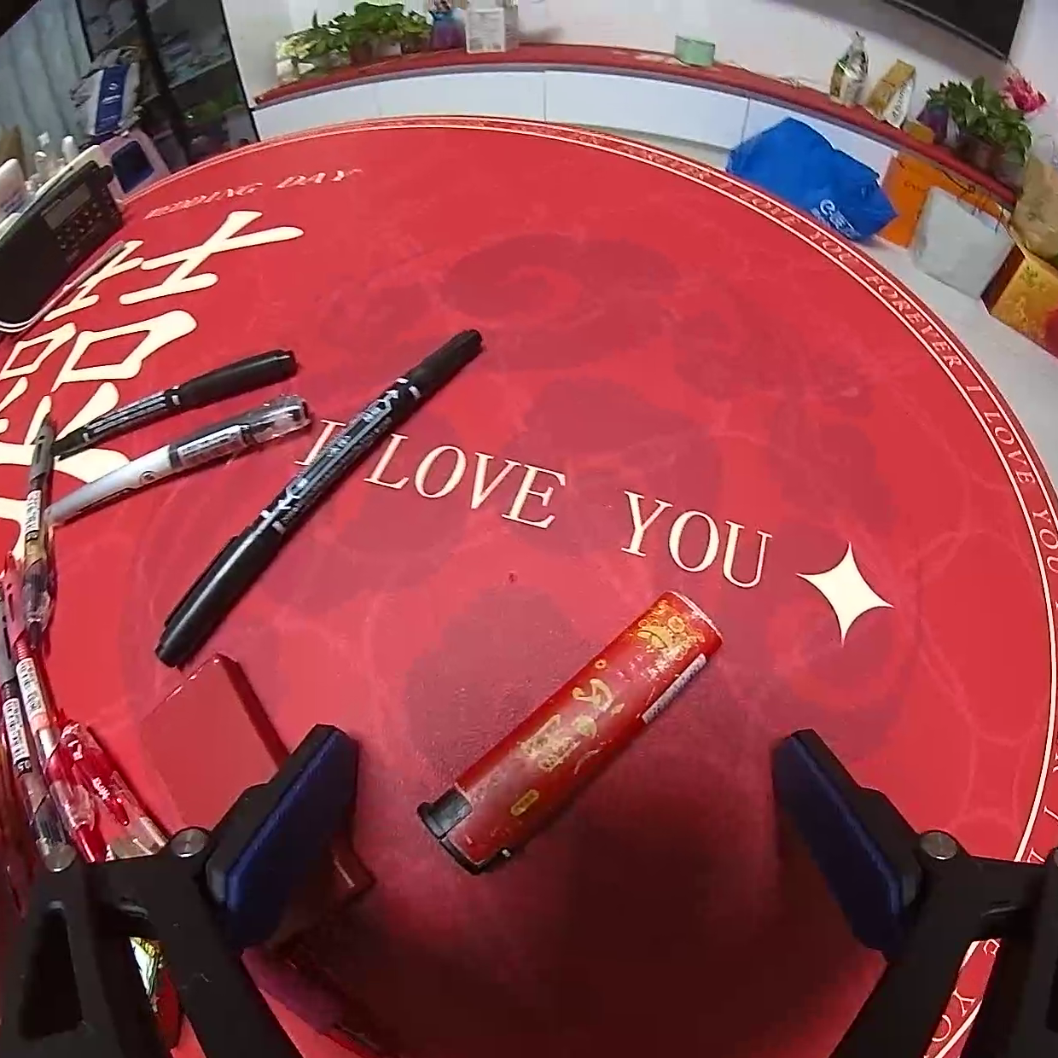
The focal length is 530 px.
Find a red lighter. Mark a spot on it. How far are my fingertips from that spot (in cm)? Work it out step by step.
Where the fingertips would meet: pixel (568, 729), depth ≈ 12.9 cm
Red lighter: pixel (514, 791), depth ≈ 10.3 cm
Ahead = object depth - fingertip depth = 10.3 - 12.9 = -2.6 cm
Right of the fingertips ≈ -1.1 cm
Down from the fingertips ≈ 0.6 cm
Straight-line distance = sqrt(ahead^2 + right^2 + down^2) = sqrt((-2.6)^2 + (-1.1)^2 + 0.6^2) = 2.9 cm
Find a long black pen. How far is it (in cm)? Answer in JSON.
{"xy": [243, 560], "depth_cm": 12.7}
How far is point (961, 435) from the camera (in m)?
0.160
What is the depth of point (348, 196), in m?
0.229
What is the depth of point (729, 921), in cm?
10.0
